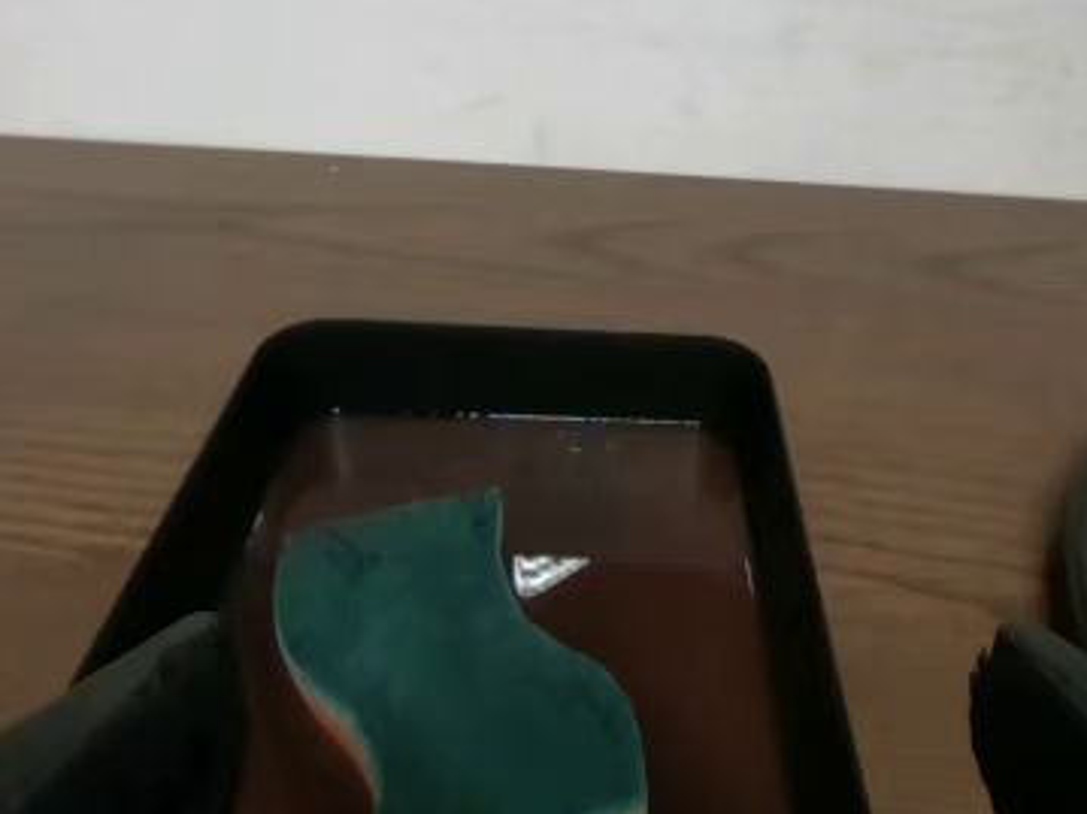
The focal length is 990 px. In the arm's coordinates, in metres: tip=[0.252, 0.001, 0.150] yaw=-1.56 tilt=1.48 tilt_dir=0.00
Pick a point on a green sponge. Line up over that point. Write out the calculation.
Green sponge: pixel (479, 724)
Going straight down, the gripper lands: below the image
Offset right in the image ≈ -0.024 m
Offset up in the image ≈ 0.091 m
Image right, in the arm's axes = (cos(yaw), sin(yaw)) = (cos(-1.56), sin(-1.56)) = (0.011, -1.000)
Image up, in the arm's axes = (-sin(yaw), cos(yaw)) = (1.000, 0.011)
Move = offset right × image right + offset up × image up = -0.024 × (0.011, -1.000) + 0.091 × (1.000, 0.011) = (0.091, 0.025) m
Goal = tip + move = (0.252, 0.001) + (0.091, 0.025) = (0.343, 0.026) m
Length of the move = √(0.091² + 0.025²) = 0.094 m
Lined up already (within 0.02 m)? 0.094 ≥ 0.02, so no
